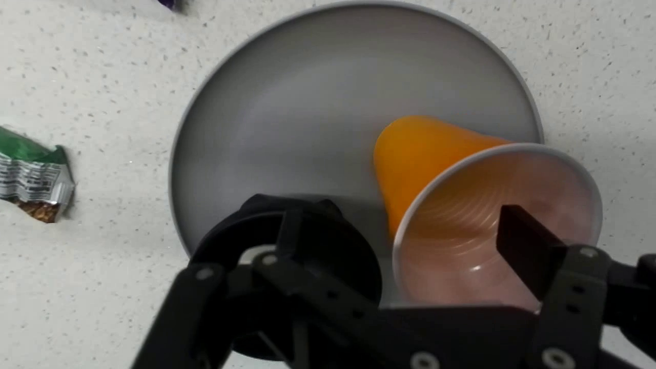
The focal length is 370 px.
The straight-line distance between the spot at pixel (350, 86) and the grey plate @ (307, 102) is 1.2 inches.
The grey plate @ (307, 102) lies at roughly 9.8 inches from the camera.
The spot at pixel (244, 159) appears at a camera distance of 10.3 inches.
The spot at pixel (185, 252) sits 11.6 inches from the camera.
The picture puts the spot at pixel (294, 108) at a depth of 9.8 inches.
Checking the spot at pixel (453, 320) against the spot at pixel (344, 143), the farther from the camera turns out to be the spot at pixel (344, 143).
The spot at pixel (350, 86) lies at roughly 9.7 inches from the camera.
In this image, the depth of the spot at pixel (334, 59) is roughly 9.3 inches.
